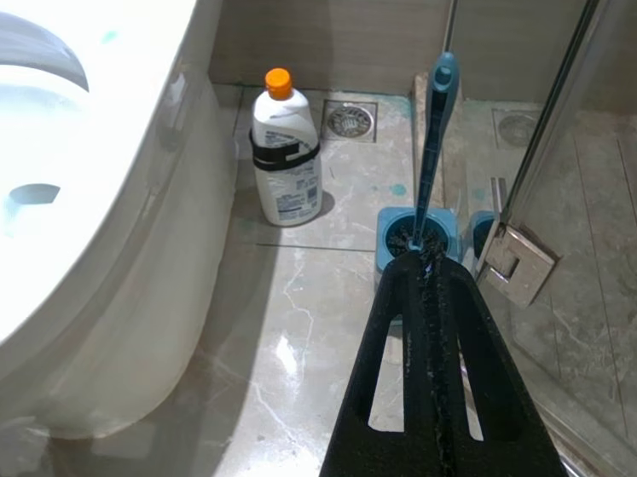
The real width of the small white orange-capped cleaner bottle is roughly 9.0 centimetres.
